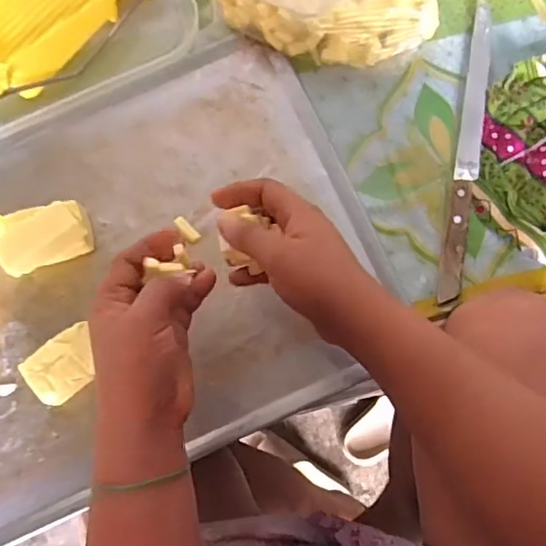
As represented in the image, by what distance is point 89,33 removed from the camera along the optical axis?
55.3cm

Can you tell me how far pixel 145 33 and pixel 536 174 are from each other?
0.368 m

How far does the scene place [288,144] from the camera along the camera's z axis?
51.0cm

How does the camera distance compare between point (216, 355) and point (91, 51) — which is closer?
point (216, 355)

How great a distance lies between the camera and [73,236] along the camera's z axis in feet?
1.594

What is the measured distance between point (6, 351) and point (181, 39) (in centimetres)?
31.6

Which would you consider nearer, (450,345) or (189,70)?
(450,345)

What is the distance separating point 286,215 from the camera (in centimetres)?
38.7

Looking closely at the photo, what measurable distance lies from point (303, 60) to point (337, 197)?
13.2cm

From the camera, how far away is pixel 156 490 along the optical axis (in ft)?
1.122

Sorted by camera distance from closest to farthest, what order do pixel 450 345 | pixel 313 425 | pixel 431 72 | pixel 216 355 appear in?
pixel 450 345 → pixel 216 355 → pixel 431 72 → pixel 313 425

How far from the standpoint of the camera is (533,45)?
50.3cm

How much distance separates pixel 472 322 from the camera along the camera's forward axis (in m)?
0.399

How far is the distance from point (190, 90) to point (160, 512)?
366 mm

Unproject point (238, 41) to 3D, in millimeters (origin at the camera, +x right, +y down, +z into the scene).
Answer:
(-27, -203, 544)

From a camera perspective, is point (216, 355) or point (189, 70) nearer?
point (216, 355)

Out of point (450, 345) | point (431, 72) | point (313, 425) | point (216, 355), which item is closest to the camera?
point (450, 345)

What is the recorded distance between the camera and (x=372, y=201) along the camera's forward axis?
1.579 ft

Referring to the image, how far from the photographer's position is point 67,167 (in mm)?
535

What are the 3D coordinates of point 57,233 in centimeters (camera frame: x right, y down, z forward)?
(-16.8, -2.8, 48.2)

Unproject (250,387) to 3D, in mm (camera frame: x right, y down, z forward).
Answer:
(-17, 97, 464)

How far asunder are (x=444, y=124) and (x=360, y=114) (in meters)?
0.073

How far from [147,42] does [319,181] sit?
20.8 cm
